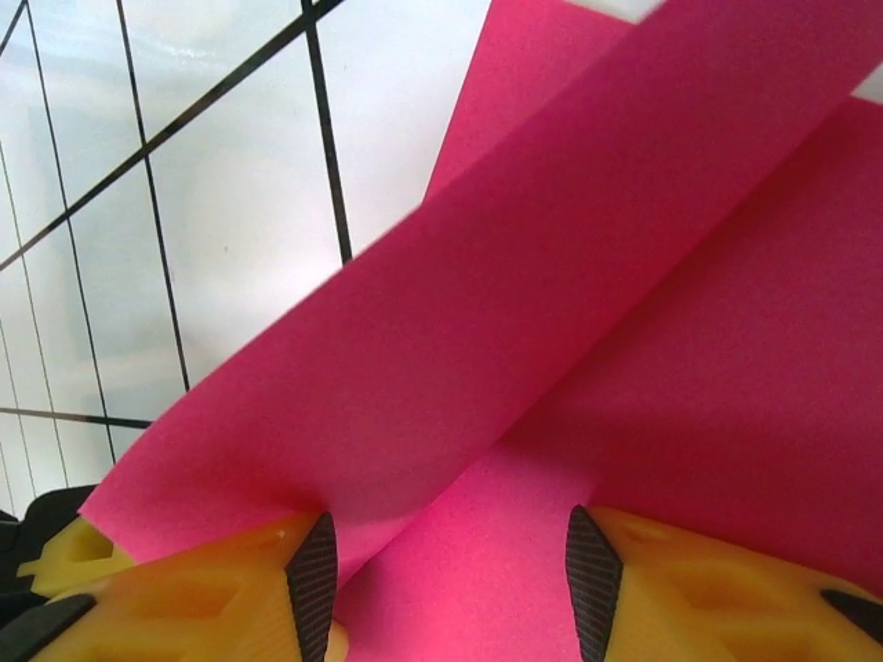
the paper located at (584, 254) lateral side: Right.
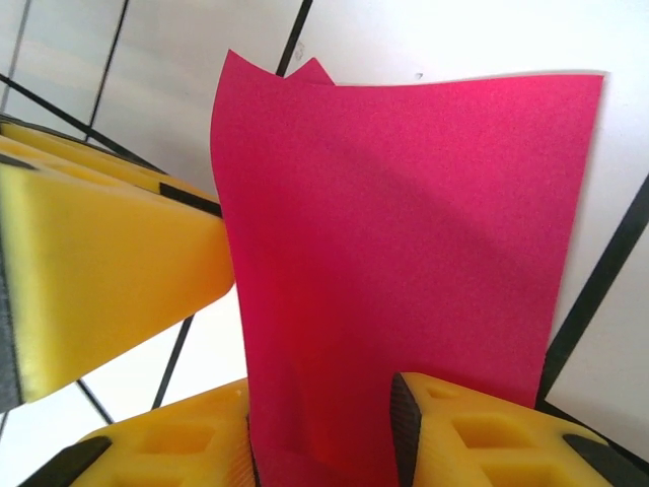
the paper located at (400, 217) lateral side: Right.
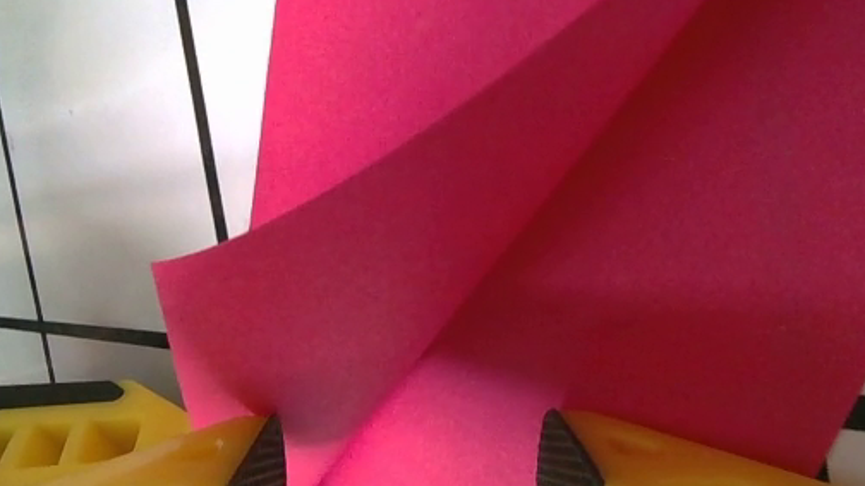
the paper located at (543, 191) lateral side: Right.
